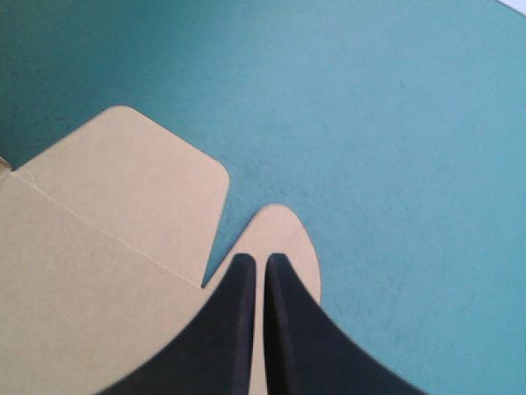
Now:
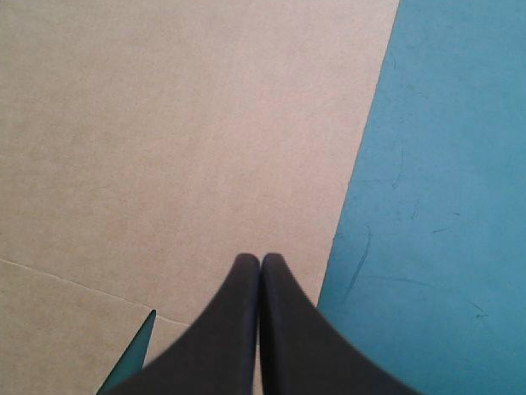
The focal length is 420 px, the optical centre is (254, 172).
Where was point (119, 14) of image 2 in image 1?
[48, 336]
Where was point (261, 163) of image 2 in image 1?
out of view
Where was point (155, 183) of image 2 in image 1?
out of view
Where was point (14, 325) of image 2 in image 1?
out of view
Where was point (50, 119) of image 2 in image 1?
out of view
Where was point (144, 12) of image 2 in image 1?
[72, 340]
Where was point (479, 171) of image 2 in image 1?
out of view
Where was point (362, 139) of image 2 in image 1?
out of view
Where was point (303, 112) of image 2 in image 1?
out of view
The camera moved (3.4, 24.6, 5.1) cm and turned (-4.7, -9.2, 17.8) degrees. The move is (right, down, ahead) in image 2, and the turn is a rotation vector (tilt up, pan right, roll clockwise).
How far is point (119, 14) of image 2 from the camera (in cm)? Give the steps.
Match in image 1: (48, 336)
Lens distortion: small
With the camera's turn undone = (48, 336) rotated by (4.7, 9.2, -17.8) degrees = (179, 331)
Parallax in y = 331 - 14 = 317 px
Pixels from centre = 331 - 172 = 159 px
Depth = (focal length * move down - pixels from centre * move ahead) / parallax = (420 * 24.6 - 159 * 5.1) / 317 = (10332 - 810.9) / 317 = 9521.1 / 317 = 30.0 cm
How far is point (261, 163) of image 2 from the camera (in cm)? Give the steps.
Match in image 1: out of view, so can't triangulate
Depth ≈ 28.4 cm
